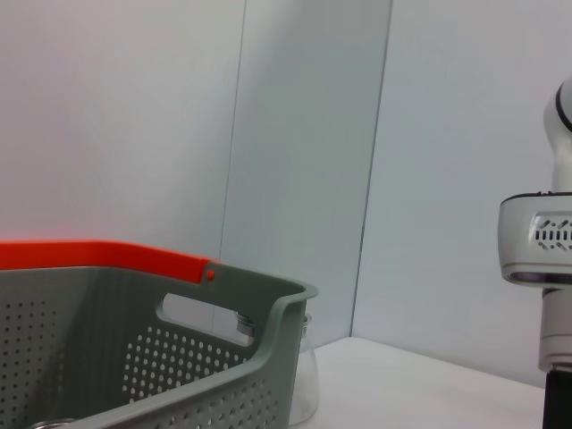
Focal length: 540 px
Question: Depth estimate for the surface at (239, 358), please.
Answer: Approximately 0.452 meters.

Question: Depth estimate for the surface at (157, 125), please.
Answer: Approximately 0.564 meters.

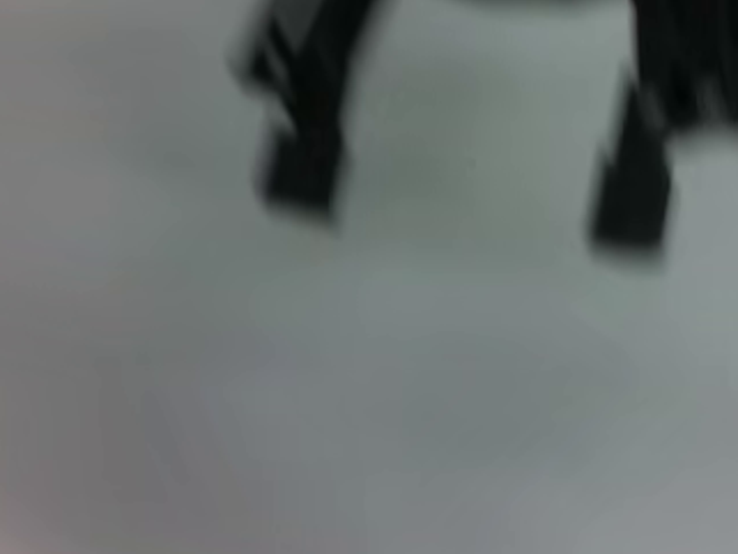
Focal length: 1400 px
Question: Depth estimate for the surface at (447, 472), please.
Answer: Approximately 0.338 meters.

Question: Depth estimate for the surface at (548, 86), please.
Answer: Approximately 0.403 meters.

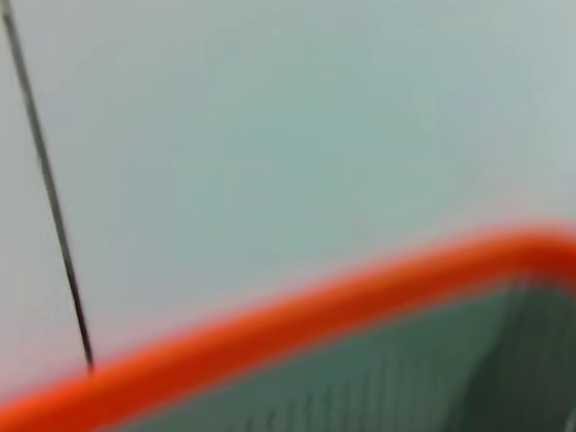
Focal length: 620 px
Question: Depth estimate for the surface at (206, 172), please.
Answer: Approximately 0.213 meters.

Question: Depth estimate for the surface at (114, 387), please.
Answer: Approximately 0.233 meters.

